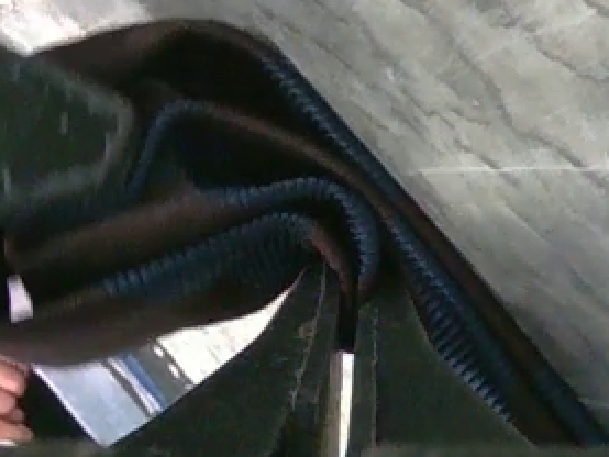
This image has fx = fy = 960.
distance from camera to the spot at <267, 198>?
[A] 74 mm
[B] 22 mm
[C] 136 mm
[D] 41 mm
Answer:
[C]
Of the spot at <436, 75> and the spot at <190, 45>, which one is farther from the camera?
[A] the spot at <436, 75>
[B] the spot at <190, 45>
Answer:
[B]
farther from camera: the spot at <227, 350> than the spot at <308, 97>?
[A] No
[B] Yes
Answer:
[B]
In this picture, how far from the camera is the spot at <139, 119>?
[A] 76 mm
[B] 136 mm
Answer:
[B]
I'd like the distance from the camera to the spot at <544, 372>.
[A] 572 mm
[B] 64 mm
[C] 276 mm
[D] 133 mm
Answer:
[D]
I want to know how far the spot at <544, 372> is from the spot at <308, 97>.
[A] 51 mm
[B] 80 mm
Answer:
[A]
